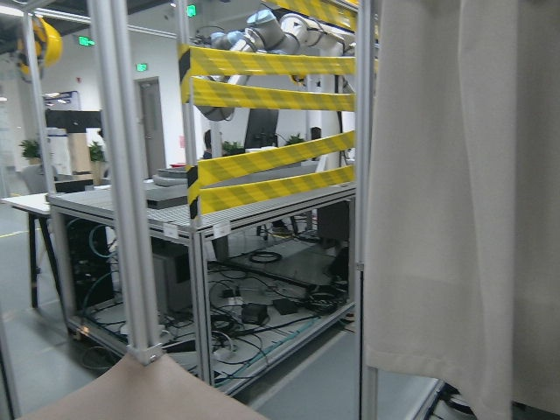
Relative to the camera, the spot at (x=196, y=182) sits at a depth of 1.25 meters.
